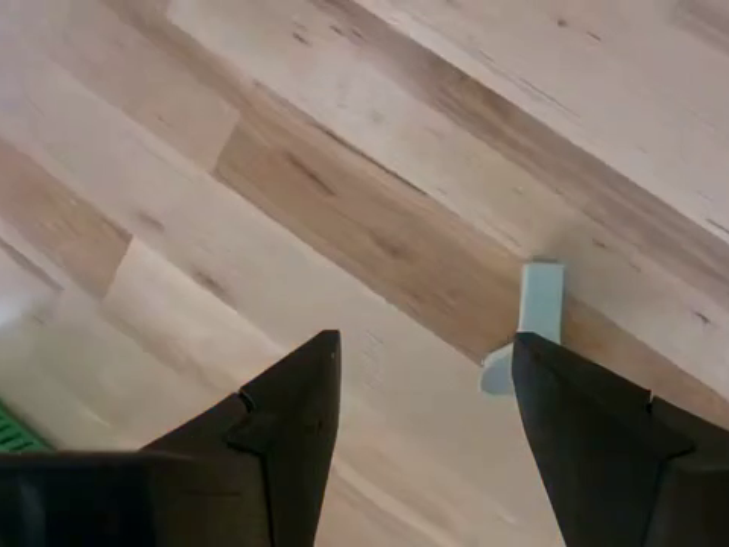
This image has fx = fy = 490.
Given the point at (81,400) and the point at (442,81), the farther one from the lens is the point at (81,400).
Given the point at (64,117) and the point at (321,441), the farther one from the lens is the point at (64,117).
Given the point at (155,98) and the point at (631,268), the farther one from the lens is the point at (155,98).
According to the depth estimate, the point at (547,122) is 17.4cm from the camera.
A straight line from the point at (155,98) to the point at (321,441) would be 18.6cm long.
